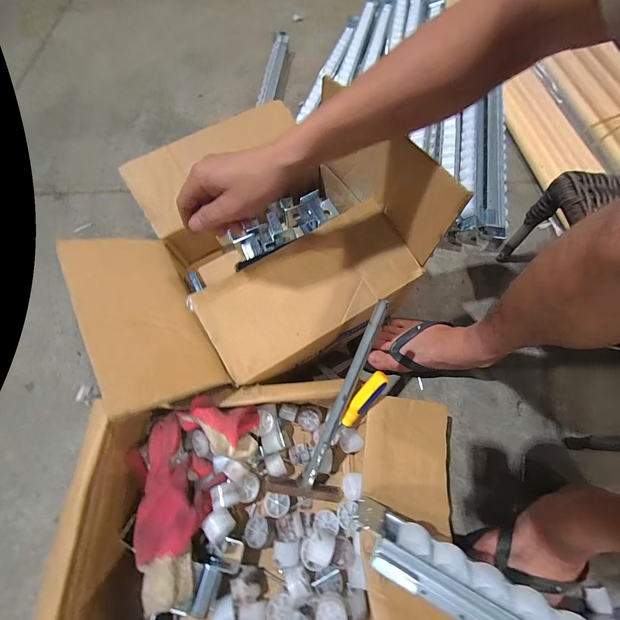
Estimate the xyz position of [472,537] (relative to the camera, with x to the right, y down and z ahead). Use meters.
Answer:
(0.232, 0.325, 0.427)

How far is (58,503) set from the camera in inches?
17.37

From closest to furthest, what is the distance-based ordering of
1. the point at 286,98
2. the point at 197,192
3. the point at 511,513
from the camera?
the point at 197,192 < the point at 511,513 < the point at 286,98

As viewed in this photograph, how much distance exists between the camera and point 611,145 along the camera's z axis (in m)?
0.792

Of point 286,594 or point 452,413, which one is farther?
point 452,413

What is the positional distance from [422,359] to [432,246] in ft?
0.624

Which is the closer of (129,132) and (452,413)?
(452,413)

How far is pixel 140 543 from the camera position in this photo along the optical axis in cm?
35.7

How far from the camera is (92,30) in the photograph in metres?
1.102

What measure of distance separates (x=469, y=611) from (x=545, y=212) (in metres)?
0.576

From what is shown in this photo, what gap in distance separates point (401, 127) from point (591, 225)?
185mm

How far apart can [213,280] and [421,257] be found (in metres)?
0.366

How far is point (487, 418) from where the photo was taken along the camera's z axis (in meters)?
0.505

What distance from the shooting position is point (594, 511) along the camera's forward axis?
34.4 centimetres

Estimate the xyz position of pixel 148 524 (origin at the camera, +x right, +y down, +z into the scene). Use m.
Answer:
(-0.196, 0.261, 0.361)

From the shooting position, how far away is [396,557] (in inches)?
12.10

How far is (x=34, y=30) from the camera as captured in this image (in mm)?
1201

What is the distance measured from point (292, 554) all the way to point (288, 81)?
1.226 m

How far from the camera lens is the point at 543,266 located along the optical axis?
0.253 meters

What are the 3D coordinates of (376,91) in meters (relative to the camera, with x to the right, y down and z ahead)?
(0.061, -0.201, 0.274)

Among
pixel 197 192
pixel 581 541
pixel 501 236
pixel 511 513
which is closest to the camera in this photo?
pixel 197 192

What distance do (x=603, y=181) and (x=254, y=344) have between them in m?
0.579

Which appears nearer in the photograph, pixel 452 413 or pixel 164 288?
pixel 164 288
